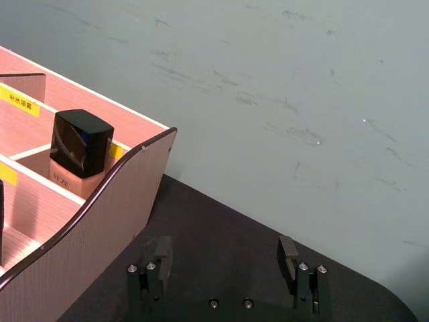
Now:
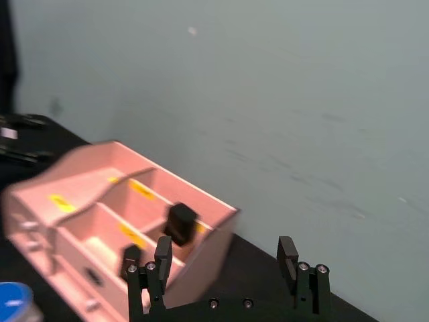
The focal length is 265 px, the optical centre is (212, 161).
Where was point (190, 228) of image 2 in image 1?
[96, 145]
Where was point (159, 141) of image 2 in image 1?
[60, 56]
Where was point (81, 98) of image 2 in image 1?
out of view
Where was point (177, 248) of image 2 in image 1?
[75, 180]
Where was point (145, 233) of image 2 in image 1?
[18, 160]
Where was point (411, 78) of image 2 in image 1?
out of view
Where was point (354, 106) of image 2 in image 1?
[324, 0]
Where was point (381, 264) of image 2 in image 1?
[334, 198]
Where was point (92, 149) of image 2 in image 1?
out of view
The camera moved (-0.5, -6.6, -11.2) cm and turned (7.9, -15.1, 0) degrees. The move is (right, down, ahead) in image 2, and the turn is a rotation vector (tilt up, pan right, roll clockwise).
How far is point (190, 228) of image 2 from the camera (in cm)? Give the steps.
Match in image 1: (96, 145)
Lens distortion: small
Without the rotation = (96, 145) rotated by (-7.9, 15.1, 0) degrees = (172, 182)
Shift in y = 182 - 228 = -46 px
Pixels from centre = 182 - 161 = 21 px
Depth = (focal length * move down - pixels from centre * move ahead) / shift = (265 * (-6.6) - 21 * (-11.2)) / (-46) = (-1749 - (-235.2)) / (-46) = -1513.8 / (-46) = 32.9 cm
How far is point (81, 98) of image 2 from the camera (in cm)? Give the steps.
Match in image 1: out of view, so can't triangulate
Estimated depth ≈ 75.7 cm
